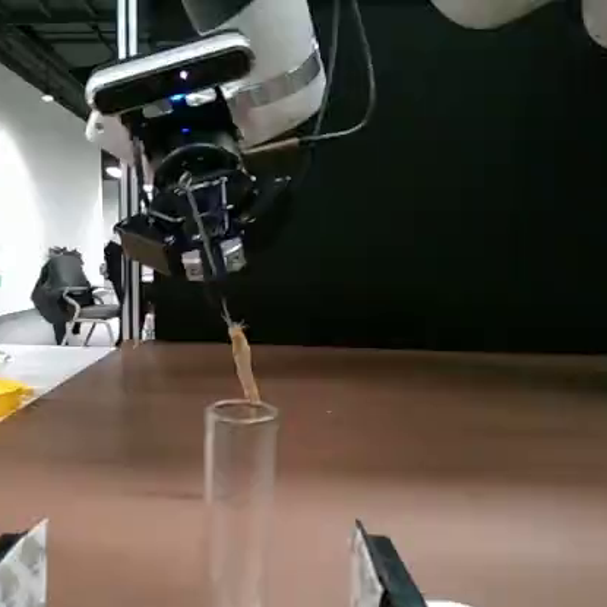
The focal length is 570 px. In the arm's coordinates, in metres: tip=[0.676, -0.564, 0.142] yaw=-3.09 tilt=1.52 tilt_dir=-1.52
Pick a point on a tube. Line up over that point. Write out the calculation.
Tube: pixel (240, 512)
Spot straight below the gripper: (199, 559)
Gap right in the picture: about 0.011 m
Gap up in the picture: about -0.006 m (measured parallel to the ground, though from here the point appears above the landing spot)
Picture right, in the arm's axes = (cos(yaw), sin(yaw)) = (cos(-3.09), sin(-3.09)) = (-0.999, -0.052)
Picture up, in the arm's axes = (-sin(yaw), cos(yaw)) = (0.052, -0.999)
Move = gap right * picture right + gap up * picture up = 0.011 * (-0.999, -0.052) + (-0.006) * (0.052, -0.999) = (-0.011, 0.005) m
New position = tip + move = (0.676, -0.564) + (-0.011, 0.005) = (0.665, -0.559) m
Distance to move = sqrt((-0.011)^2 + 0.005^2) = 0.012 m
Lined up to begin with (within 0.02 m)? 0.012 < 0.02, so yes
